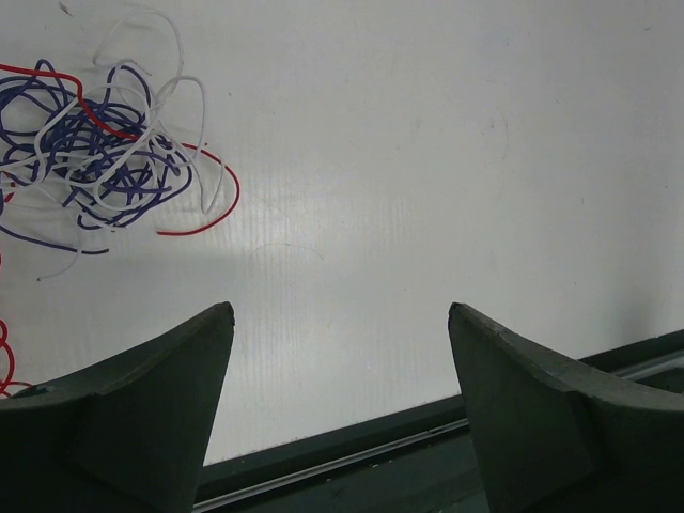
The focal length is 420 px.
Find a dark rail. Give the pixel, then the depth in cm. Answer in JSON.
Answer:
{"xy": [449, 460], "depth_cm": 36.8}

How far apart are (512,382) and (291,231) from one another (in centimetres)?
20.7

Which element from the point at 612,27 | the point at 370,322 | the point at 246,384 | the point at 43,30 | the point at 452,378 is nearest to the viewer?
the point at 43,30

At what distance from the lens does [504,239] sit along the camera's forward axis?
372 mm

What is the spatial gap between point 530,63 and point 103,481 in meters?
0.413

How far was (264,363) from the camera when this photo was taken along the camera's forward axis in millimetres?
283

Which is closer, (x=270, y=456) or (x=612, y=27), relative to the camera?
(x=270, y=456)

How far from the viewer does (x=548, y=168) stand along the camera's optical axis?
38.7 centimetres

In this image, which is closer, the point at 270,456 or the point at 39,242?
the point at 39,242

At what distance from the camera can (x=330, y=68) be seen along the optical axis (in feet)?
0.918

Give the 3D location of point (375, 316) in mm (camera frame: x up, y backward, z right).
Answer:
(-41, -319, 23)

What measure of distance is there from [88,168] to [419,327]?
0.252 meters

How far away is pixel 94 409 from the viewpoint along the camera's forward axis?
68 mm

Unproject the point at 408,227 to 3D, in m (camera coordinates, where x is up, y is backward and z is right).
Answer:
(0.028, -0.323, 0.049)

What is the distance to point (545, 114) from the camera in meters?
0.377

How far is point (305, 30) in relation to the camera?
0.269 m

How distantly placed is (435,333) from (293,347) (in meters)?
0.124

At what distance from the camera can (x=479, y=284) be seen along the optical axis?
36.4 cm
